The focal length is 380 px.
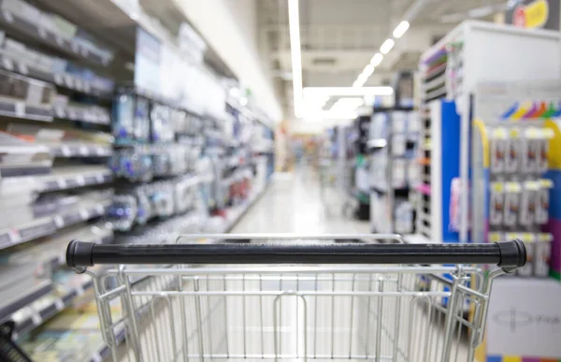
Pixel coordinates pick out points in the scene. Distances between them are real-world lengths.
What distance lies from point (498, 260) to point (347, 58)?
13229mm

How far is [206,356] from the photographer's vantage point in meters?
1.19

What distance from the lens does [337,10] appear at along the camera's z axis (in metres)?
10.8

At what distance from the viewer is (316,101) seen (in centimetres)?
1827

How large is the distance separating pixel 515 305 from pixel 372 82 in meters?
17.6

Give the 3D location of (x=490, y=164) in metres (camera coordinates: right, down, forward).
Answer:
(1.26, -0.10, 2.30)

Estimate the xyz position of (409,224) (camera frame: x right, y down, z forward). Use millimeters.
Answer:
(1642, 561, 4906)

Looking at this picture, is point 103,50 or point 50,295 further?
point 103,50

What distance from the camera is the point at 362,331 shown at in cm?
154

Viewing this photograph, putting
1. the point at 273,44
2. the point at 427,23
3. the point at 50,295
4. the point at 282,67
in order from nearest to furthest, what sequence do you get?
the point at 50,295 → the point at 427,23 → the point at 273,44 → the point at 282,67

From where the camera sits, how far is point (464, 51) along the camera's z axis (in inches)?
108

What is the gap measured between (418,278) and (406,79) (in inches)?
192

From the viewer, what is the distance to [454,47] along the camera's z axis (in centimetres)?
283

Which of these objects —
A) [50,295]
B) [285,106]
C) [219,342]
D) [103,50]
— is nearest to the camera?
[219,342]

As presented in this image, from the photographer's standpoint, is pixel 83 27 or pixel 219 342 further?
pixel 83 27

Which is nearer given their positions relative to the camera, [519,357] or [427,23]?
[519,357]

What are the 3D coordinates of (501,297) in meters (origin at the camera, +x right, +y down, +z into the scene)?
(1.28, 0.68, 2.23)

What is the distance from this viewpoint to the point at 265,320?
235 centimetres

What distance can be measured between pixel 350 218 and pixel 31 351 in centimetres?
636

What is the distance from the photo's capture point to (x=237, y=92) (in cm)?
779

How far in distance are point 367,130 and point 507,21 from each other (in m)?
2.84

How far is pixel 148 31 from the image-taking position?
3.03 meters

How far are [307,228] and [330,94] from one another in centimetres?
951
